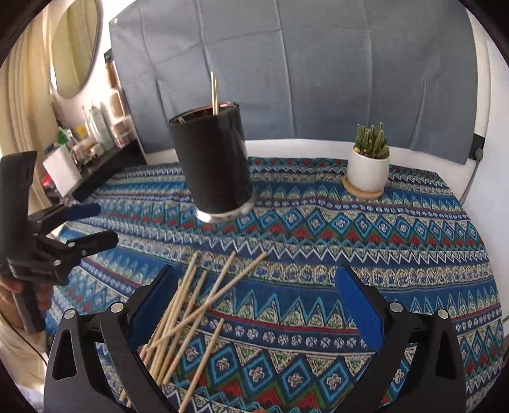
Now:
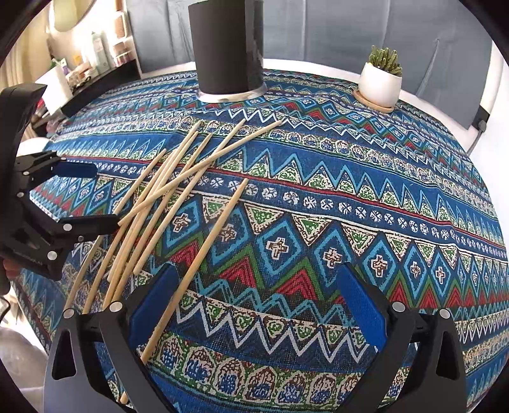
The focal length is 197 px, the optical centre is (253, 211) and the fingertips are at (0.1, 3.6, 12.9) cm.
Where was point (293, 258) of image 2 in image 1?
[267, 381]
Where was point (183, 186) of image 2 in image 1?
[189, 324]
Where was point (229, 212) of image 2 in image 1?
[224, 349]
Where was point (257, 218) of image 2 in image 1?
[243, 354]
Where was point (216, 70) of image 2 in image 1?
[205, 194]
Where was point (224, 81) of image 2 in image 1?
[215, 203]
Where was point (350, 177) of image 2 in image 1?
[321, 309]
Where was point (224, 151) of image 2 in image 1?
[217, 296]
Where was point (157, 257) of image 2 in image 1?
[178, 375]
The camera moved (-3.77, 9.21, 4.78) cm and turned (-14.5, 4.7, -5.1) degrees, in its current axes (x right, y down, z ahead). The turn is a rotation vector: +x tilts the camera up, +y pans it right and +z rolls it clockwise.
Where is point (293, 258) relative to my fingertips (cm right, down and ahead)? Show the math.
Same point in image 1: (267, 381)
Lens distortion: significant, but it mostly cancels in the depth
Without the rotation = (267, 381) rotated by (14.5, -4.7, 5.1) degrees = (239, 308)
Shift in x = 239 - 293 = -54 px
Pixels from centre = 239 - 253 = -14 px
Depth = (focal length × move right - pixels from centre × move ahead) / shift = (197 × (-3.77) - (-14) × 4.78) / (-54) = (-742.69 - (-66.92)) / (-54) = -675.77 / (-54) = 12.5 cm
Right of the camera ≈ 2.6 cm
Down from the camera ≈ 3.2 cm
Offset = (right, down, depth) - fingertips = (2.6, 3.2, 12.5) - (0.1, 3.6, 12.9) = (2.5, -0.4, -0.4) cm
Between the fingers? maybe
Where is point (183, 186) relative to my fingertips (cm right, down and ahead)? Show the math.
Same point in image 1: (189, 324)
Lens distortion: too large to triangulate
Estimated depth ≈ 15.9 cm
Right of the camera ≈ -6.0 cm
Down from the camera ≈ -2.1 cm
Offset = (right, down, depth) - fingertips = (-6.0, -2.1, 15.9) - (0.1, 3.6, 12.9) = (-6.1, -5.7, 3.0) cm
Between the fingers? no
